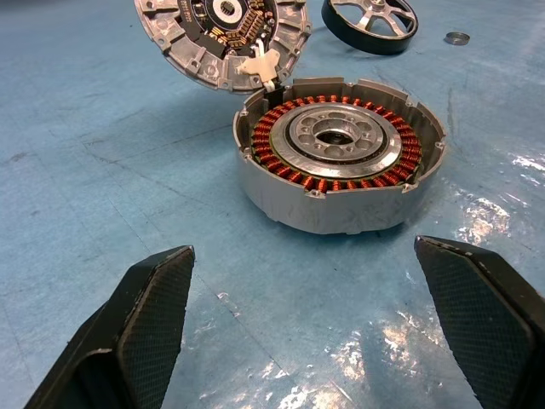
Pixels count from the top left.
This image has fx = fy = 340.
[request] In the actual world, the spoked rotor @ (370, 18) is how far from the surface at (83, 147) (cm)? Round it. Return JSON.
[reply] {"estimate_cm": 24}
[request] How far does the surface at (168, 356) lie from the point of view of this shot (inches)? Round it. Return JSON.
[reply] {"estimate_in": 3}
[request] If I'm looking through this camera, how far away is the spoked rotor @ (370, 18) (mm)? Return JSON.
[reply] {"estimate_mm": 276}
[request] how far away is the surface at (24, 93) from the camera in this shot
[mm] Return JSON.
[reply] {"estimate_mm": 239}
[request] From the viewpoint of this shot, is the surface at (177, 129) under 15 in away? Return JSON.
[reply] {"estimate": true}
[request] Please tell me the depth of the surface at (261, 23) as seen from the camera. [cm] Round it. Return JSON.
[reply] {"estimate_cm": 18}
